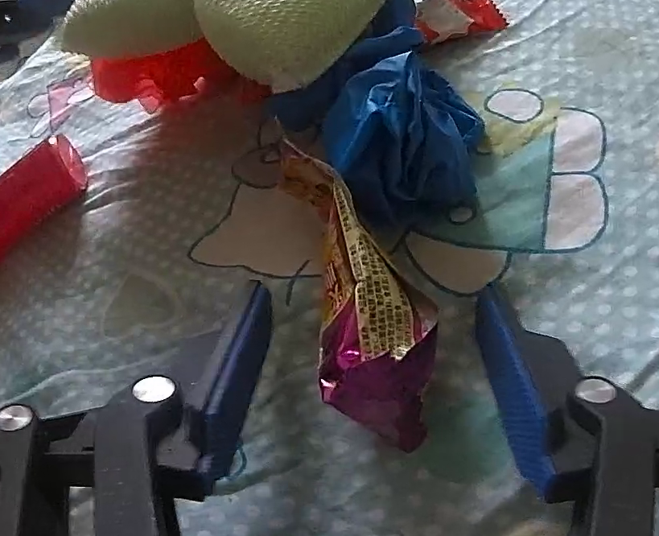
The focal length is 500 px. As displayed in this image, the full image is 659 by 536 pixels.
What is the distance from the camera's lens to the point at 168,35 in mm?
155

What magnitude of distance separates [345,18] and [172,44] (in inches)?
2.72

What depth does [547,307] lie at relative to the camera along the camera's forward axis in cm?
11.6

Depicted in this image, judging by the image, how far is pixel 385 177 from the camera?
0.405 feet

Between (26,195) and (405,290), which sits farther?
(26,195)

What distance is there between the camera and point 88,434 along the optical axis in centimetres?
7.9

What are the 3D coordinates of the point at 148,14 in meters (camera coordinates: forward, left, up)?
(0.148, 0.066, 0.085)

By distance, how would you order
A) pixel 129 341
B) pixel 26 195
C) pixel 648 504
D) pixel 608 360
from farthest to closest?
pixel 26 195 → pixel 129 341 → pixel 608 360 → pixel 648 504

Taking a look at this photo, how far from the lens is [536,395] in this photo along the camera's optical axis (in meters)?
0.078

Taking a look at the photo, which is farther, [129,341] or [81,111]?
[81,111]

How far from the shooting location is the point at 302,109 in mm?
139

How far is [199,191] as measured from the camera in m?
0.176

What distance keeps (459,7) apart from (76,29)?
15.6 centimetres

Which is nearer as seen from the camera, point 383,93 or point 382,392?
point 382,392

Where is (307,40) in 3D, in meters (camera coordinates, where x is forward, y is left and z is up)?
(0.129, 0.007, 0.063)

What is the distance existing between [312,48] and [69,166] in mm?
124

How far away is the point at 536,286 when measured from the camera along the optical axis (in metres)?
0.120

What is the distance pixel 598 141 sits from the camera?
0.136 metres

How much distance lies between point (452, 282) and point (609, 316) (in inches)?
1.69

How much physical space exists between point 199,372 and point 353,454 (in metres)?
0.045

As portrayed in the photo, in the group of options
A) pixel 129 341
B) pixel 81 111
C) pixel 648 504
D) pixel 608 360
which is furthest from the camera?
pixel 81 111

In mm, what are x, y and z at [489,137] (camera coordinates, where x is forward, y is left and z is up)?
(151, -52, 42)

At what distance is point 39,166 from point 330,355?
0.157 m
